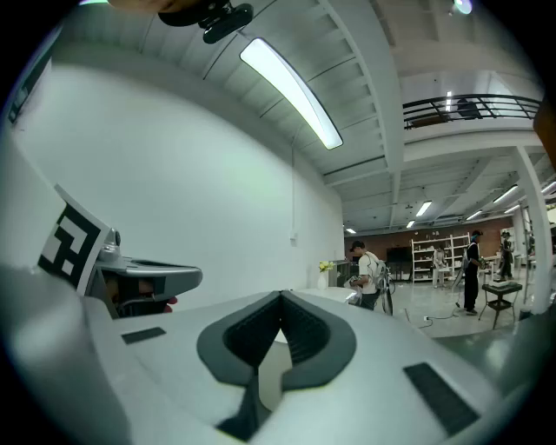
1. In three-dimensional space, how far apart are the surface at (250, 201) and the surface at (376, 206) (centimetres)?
377.3 cm.
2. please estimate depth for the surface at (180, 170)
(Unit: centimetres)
63.6 cm.
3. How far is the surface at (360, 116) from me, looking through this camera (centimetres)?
110.0 cm.
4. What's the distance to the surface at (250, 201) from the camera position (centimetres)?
102.0 cm.
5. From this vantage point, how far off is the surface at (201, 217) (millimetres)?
721 mm.
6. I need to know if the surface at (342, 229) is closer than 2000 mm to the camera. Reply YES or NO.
NO.
